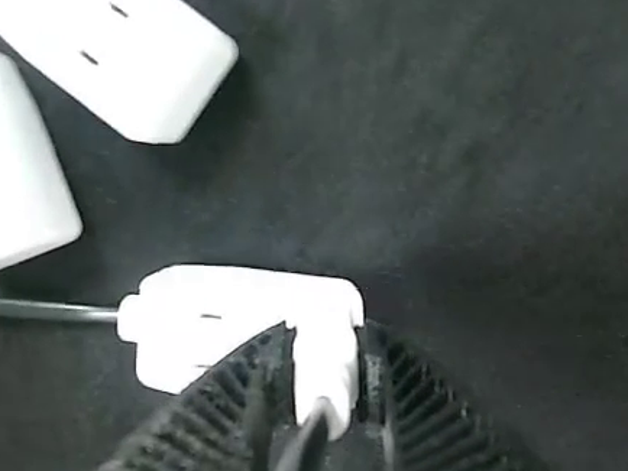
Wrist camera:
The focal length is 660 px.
How far is the point at (321, 390) from where the picture was taken? Roughly is fine.
Somewhere near 12 cm.

What's the depth to the white socket at (229, 325)? Roughly is fine.
Roughly 15 cm from the viewpoint.

How much more distant from the viewpoint is the point at (152, 113) than the white plug at (326, 382)? Roughly is fine.
3 cm behind.

